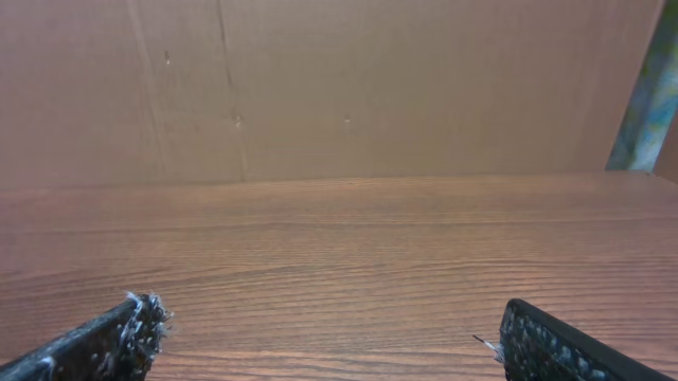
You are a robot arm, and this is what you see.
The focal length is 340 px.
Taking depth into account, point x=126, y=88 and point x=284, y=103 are 26.9 cm apart.
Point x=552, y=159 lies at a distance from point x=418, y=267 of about 38.8 cm.
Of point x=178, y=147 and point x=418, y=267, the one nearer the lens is point x=418, y=267.
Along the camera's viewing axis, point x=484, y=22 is 52.6 cm out.
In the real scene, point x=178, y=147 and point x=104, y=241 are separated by 21.1 cm, point to point.
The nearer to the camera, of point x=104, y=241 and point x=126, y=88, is point x=104, y=241.
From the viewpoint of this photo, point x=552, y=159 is 61.1 cm away.
